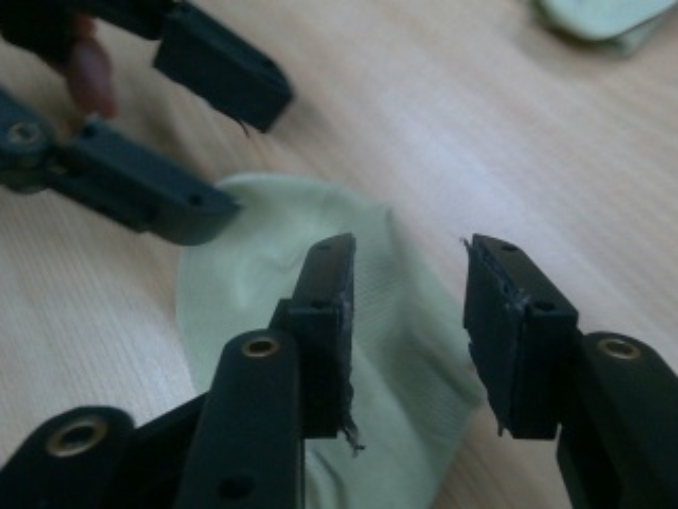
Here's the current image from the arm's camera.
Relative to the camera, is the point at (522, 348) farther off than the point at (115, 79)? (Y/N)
N

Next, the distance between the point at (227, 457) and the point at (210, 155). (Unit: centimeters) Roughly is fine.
~15 cm

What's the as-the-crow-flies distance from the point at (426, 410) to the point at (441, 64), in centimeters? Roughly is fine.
~14 cm

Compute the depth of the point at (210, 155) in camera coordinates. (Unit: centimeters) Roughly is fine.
~18 cm

